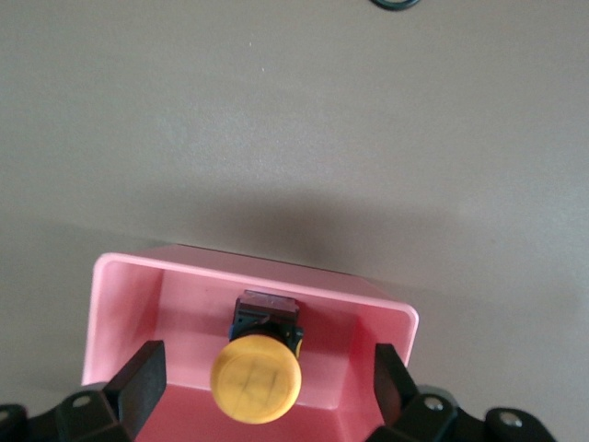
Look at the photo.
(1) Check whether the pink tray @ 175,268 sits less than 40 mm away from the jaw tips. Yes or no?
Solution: no
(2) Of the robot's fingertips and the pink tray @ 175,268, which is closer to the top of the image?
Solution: the pink tray @ 175,268
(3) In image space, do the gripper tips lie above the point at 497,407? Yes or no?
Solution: yes
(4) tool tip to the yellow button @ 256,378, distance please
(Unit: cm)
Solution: 1.8 cm
